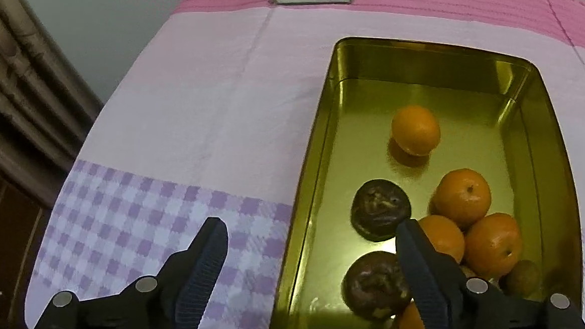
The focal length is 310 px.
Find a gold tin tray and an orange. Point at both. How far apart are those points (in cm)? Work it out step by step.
Gold tin tray: at (491, 104), depth ≈ 24.1 cm
Orange: at (416, 129), depth ≈ 20.1 cm
Offset in the image plane ≈ 9.4 cm
Depth offset = 24.1 - 20.1 = 4.0 cm
Total distance = sqrt(offset in the image plane^2 + depth offset^2) = sqrt(9.4^2 + 4.0^2) = 10.2 cm
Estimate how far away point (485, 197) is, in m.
0.17
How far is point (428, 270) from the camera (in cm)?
8.1
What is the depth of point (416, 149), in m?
0.21
